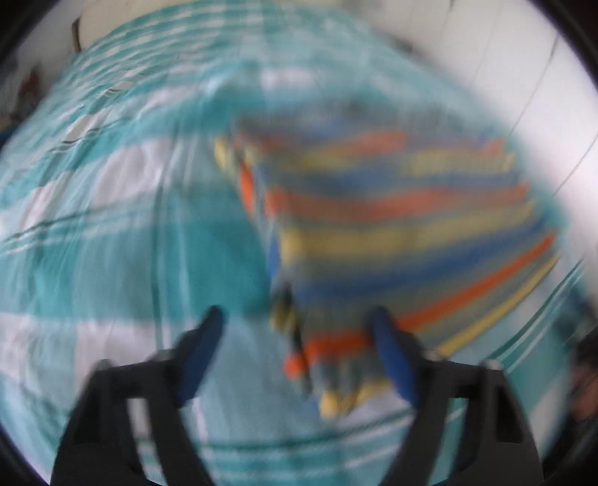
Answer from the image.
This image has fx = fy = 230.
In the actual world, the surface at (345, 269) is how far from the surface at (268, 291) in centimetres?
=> 4.7 cm
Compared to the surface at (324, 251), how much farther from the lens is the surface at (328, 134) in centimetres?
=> 5.9 cm
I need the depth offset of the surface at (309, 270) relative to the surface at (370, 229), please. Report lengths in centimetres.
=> -2.4 cm
